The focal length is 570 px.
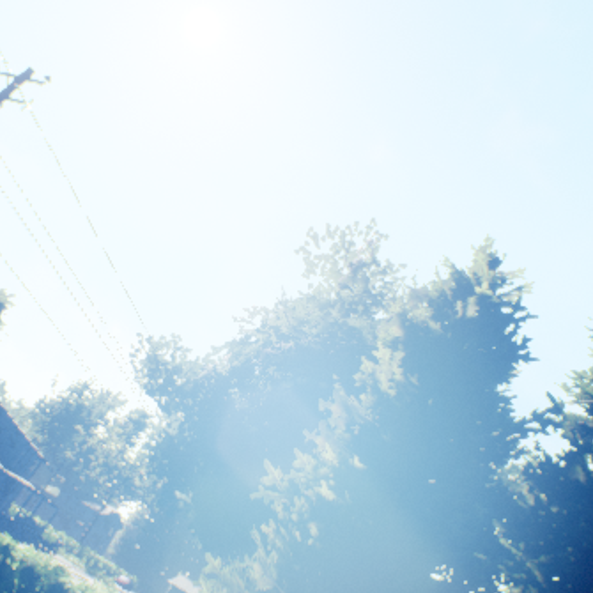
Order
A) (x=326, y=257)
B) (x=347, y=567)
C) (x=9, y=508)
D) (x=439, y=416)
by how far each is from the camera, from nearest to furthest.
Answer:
(x=347, y=567) → (x=439, y=416) → (x=326, y=257) → (x=9, y=508)

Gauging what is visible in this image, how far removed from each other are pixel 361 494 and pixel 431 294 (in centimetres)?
445

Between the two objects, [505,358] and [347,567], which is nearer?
[347,567]

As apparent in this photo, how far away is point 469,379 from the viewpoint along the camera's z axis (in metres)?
11.1

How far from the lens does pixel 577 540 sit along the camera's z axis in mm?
8963

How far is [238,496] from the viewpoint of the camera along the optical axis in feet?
78.3

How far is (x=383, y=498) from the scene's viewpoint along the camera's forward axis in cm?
957

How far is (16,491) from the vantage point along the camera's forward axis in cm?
6179

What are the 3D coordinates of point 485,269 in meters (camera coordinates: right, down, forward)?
(4.16, -0.50, 13.07)

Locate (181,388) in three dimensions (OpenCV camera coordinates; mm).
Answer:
(-6084, 4953, 28943)

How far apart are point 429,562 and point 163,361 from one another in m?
22.2

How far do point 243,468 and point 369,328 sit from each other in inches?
369

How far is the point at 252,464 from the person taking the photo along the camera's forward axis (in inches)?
1005

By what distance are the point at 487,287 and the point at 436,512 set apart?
5097 millimetres

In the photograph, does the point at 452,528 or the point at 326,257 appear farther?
the point at 326,257

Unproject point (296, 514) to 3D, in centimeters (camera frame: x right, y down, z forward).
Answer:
(-2, 377, 943)

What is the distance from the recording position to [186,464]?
31.7m

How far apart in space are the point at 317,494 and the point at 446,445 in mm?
2562

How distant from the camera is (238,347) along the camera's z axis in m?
26.0

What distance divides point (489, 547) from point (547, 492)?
1007 inches

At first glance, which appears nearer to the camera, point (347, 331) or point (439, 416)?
point (439, 416)

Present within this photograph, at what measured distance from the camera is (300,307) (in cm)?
2695

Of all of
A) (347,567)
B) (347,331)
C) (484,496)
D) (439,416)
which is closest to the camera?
(347,567)
